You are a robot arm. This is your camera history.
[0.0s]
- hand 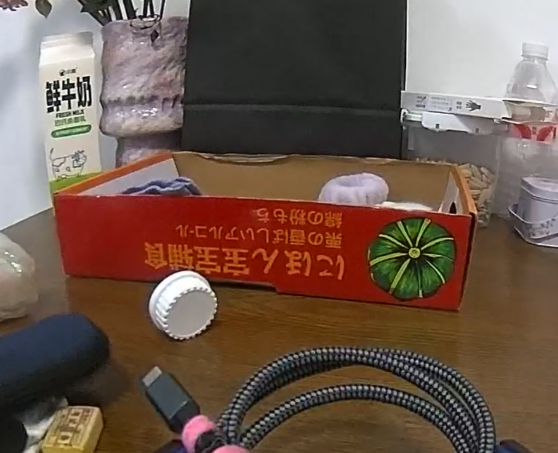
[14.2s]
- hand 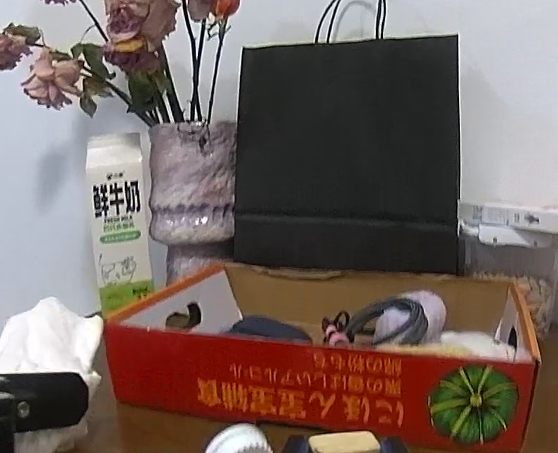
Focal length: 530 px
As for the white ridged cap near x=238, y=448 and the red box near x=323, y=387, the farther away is the red box.
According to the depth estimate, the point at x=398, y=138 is 53.2 cm from the camera.
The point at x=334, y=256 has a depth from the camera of 57.3 cm.
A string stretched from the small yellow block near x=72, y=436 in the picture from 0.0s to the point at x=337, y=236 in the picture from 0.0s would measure 21.5 cm.
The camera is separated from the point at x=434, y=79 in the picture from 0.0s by 63.4 cm.
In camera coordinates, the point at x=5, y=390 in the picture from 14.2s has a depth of 11.4 cm.
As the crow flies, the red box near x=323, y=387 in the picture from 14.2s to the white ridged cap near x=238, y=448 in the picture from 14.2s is 8.6 cm.
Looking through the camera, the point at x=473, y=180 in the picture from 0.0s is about 54.7 cm away.
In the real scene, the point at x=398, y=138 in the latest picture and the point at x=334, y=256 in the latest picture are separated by 14.7 cm, point to point.
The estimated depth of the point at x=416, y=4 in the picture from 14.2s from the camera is 61.5 cm.
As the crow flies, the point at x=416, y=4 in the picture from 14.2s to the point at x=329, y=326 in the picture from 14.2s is 42.5 cm.
